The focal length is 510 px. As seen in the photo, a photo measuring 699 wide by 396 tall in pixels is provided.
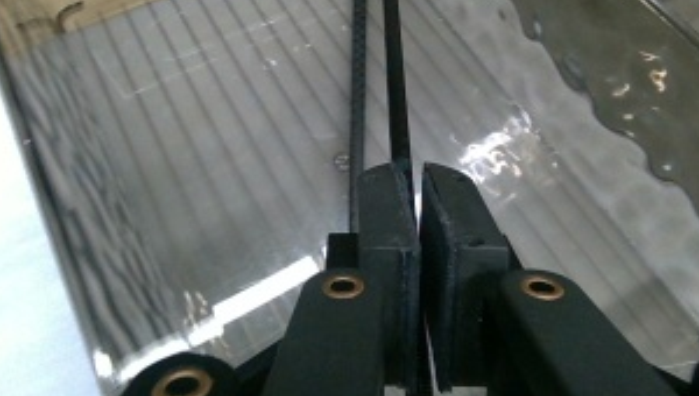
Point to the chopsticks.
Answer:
(392, 47)

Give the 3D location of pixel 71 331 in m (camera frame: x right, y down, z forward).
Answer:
(-0.091, 0.044, 0.171)

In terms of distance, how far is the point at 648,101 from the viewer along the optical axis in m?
0.14

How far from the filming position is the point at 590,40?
0.15 metres

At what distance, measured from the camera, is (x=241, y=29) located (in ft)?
0.71

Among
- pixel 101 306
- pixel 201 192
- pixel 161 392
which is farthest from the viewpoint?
pixel 201 192

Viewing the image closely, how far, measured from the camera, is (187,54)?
0.21 meters

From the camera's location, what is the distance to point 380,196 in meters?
0.10

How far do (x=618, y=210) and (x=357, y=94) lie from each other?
108 millimetres

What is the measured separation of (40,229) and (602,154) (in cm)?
20.0

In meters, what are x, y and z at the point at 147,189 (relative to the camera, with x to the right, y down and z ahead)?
(-0.075, -0.003, 0.191)

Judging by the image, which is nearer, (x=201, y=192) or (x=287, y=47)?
(x=201, y=192)

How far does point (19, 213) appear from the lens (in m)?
0.19

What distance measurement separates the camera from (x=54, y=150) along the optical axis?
0.12 meters

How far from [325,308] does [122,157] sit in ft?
0.51

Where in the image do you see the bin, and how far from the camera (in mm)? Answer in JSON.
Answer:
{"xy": [164, 129], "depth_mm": 200}

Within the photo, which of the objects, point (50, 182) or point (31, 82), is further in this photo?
point (31, 82)

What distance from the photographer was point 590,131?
0.17 metres

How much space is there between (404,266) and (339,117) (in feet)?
0.42
